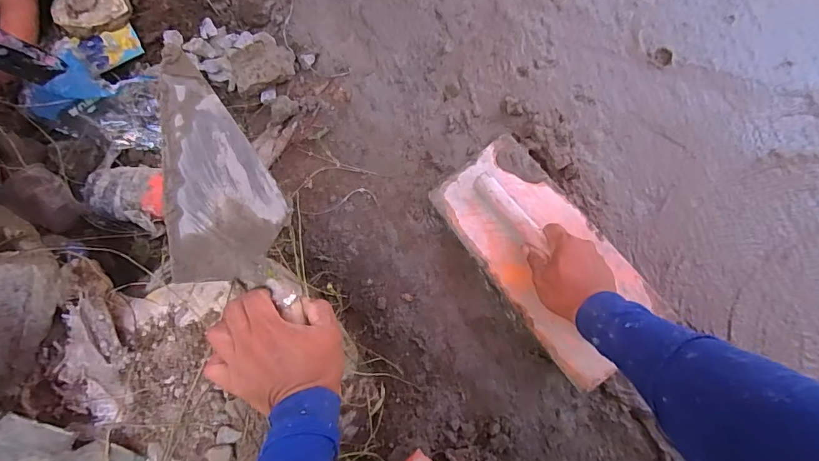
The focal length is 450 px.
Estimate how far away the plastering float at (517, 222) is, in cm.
60.5
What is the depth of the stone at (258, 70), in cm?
70.4
